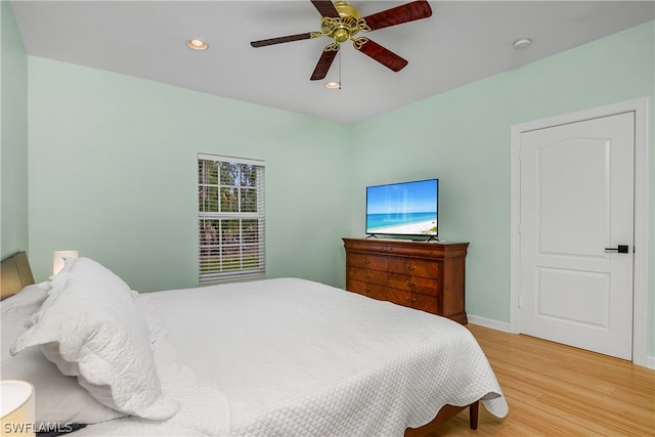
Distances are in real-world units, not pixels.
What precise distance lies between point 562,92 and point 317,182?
3007 millimetres

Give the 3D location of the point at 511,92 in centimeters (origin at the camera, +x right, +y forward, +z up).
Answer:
(188, 330, 129)

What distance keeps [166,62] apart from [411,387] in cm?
338

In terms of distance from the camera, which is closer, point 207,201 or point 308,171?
point 207,201

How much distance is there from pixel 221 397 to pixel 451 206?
3425mm

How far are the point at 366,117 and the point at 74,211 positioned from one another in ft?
12.4

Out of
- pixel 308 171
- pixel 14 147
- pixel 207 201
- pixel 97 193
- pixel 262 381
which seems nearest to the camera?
pixel 262 381

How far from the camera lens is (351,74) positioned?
335 centimetres

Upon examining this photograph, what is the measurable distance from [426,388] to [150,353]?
3.80 ft

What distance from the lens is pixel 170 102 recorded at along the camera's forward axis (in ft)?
11.8

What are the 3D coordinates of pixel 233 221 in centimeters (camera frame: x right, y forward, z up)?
(-119, 411, -4)

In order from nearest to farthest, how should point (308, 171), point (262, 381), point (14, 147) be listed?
point (262, 381)
point (14, 147)
point (308, 171)

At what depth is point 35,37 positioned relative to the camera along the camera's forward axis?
2.64 meters

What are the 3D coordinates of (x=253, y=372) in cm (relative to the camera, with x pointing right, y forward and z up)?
(-28, 120, -57)

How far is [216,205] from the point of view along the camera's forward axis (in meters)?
3.97

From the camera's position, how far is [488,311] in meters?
3.50

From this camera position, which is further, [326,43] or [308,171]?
[308,171]

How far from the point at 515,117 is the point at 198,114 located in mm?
3466

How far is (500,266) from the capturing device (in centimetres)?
340

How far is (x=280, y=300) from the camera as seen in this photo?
2232mm

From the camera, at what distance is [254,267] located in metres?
4.23

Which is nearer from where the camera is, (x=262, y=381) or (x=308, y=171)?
(x=262, y=381)

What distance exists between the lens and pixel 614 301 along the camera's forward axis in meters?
2.68
